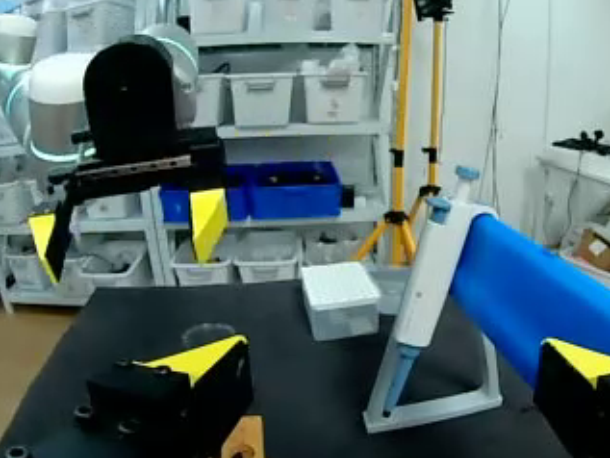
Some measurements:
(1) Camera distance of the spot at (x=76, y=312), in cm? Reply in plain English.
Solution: The spot at (x=76, y=312) sits 208.1 cm from the camera.
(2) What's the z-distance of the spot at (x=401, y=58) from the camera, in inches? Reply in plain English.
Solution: Along the camera's viewing axis, the spot at (x=401, y=58) is 62.6 in out.
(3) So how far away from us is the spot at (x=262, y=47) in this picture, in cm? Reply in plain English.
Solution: Measured from the camera, the spot at (x=262, y=47) is 204.0 cm away.
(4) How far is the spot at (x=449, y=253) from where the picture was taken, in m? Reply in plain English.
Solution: The spot at (x=449, y=253) appears at a camera distance of 0.279 m.
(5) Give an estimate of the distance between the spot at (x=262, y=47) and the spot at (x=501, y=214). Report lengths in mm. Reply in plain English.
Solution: Going straight from the spot at (x=262, y=47) to the spot at (x=501, y=214) covers 1902 mm.
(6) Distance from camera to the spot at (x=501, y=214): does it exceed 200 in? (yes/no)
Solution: No.
